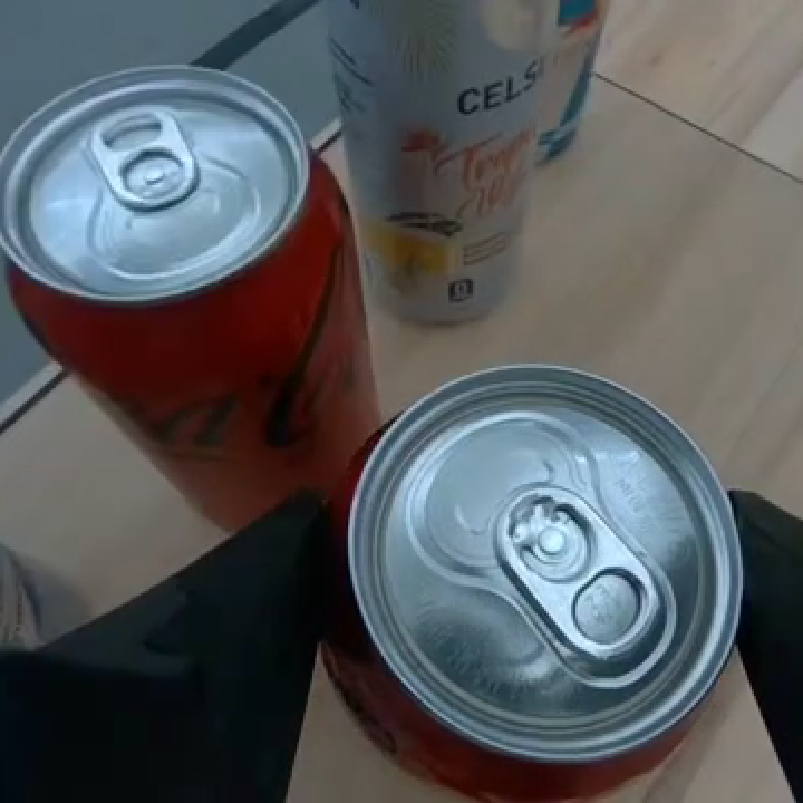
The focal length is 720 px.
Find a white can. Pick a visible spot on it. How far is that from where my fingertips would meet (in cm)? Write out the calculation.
Where the fingertips would meet: pixel (542, 534), depth ≈ 11.0 cm
White can: pixel (433, 56), depth ≈ 15.8 cm
Ahead = object depth - fingertip depth = 15.8 - 11.0 = 4.8 cm
Right of the fingertips ≈ -1.9 cm
Down from the fingertips ≈ -9.6 cm
Straight-line distance = sqrt(ahead^2 + right^2 + down^2) = sqrt(4.8^2 + (-1.9)^2 + (-9.6)^2) = 10.9 cm
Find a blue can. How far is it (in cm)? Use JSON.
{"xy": [567, 74], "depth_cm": 25.1}
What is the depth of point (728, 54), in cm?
39.5
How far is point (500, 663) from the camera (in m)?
0.09
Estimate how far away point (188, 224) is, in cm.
12.2
